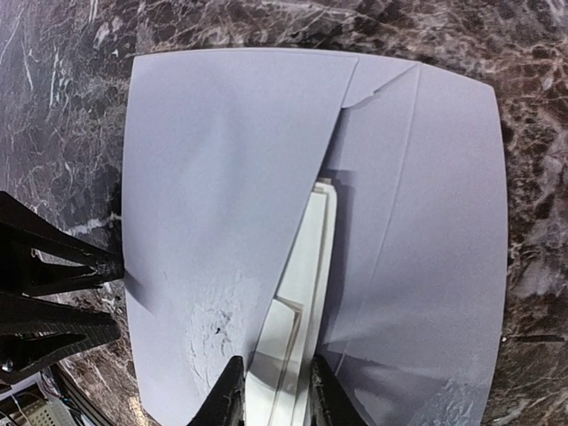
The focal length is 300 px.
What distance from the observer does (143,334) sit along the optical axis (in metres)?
0.140

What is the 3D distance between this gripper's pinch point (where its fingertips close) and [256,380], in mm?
14

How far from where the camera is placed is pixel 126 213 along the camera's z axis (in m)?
0.128

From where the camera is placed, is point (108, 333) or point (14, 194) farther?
point (14, 194)

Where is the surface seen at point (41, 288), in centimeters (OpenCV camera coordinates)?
(-12.3, 3.9, 12.4)

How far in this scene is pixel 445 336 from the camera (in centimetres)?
6.9

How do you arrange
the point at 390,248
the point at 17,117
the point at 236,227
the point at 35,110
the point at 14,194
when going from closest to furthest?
the point at 390,248, the point at 236,227, the point at 35,110, the point at 17,117, the point at 14,194

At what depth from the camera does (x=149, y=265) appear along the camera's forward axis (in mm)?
124

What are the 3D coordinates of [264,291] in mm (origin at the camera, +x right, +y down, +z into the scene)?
(-3, 24, 92)

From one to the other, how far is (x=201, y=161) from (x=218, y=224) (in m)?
0.022

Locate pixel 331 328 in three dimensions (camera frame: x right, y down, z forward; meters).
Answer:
(0.016, 0.034, 0.085)

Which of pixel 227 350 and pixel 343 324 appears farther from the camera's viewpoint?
pixel 227 350

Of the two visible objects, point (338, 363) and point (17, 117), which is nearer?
point (338, 363)

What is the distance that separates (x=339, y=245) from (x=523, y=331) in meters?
0.060

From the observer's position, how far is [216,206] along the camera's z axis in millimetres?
97

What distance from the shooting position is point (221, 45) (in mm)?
88

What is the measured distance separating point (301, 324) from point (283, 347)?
0.012 metres

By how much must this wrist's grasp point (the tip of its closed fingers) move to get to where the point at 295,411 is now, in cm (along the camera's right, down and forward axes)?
(0.7, 2.0, 0.1)

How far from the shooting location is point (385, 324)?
0.251 ft

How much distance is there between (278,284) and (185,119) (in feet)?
0.208

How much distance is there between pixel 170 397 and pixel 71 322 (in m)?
0.078

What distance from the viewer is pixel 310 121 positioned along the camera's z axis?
0.078m

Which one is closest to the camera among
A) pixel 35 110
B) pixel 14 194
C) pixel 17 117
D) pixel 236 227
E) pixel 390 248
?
pixel 390 248

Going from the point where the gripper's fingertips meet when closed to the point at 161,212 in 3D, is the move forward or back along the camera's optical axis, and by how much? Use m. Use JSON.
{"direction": "forward", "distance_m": 0.019}

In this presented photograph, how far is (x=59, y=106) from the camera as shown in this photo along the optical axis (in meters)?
0.153

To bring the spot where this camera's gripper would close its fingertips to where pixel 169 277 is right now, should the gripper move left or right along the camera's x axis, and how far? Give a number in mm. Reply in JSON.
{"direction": "left", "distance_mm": 43}

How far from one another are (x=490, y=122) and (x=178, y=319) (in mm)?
129
